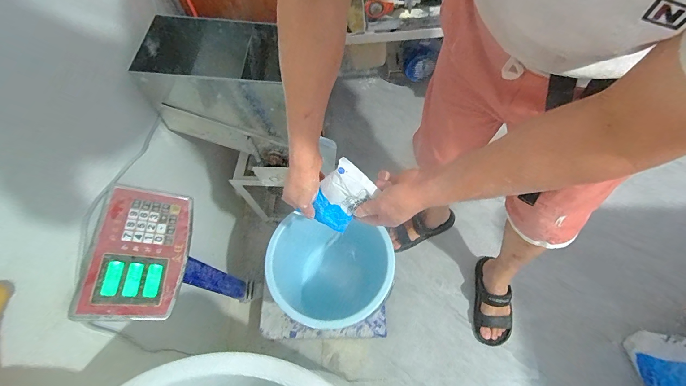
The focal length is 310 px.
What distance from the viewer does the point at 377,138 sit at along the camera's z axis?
4.529ft

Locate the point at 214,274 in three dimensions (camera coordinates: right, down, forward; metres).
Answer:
(-0.348, 0.222, 0.835)

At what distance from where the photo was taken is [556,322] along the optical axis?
3.382 feet

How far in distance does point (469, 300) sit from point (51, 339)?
42.13 inches

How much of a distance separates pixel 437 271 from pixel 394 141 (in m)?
0.59

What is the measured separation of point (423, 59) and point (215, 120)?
94.2 cm

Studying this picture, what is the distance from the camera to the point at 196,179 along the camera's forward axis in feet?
3.09

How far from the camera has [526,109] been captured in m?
0.52

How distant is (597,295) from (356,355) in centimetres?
84.0

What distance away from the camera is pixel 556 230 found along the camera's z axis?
67.0 cm

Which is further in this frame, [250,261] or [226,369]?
[250,261]

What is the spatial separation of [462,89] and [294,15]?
34.2cm

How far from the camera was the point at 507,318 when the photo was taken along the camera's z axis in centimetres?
97.6

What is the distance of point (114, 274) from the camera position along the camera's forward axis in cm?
53.8

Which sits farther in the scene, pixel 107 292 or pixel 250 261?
pixel 250 261

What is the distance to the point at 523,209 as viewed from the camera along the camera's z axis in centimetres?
67.4

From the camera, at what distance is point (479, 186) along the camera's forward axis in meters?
0.39

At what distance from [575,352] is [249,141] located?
3.904 feet

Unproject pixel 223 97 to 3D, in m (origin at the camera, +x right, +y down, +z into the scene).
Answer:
(-0.259, -0.207, 0.666)

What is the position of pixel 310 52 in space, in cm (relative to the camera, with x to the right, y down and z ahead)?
(-4.2, -17.7, 39.0)

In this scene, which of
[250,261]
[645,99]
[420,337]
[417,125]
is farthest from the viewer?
[417,125]

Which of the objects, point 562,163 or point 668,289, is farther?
point 668,289

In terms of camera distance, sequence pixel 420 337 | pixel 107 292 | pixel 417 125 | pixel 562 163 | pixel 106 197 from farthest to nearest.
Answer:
1. pixel 417 125
2. pixel 420 337
3. pixel 106 197
4. pixel 107 292
5. pixel 562 163
